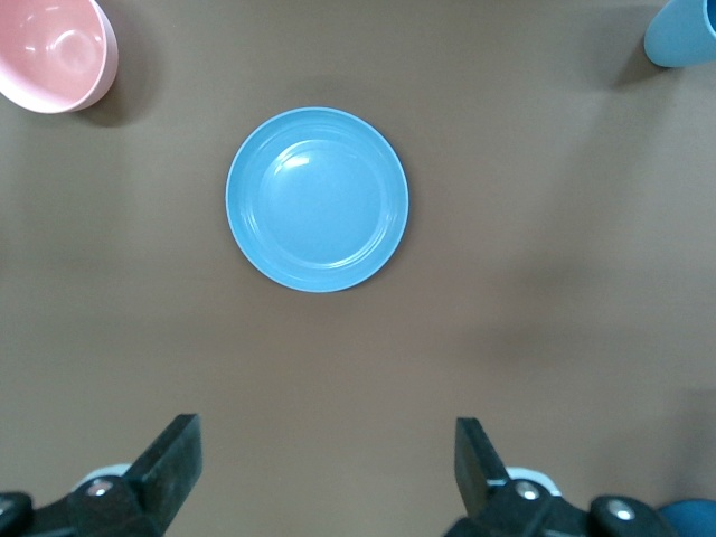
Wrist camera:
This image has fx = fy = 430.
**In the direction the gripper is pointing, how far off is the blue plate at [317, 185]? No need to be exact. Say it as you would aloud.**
Thirty-three centimetres

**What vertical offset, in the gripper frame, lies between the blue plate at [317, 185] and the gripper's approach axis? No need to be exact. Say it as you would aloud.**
Up twelve centimetres

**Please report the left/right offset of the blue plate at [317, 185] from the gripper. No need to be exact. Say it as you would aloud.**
Left three centimetres

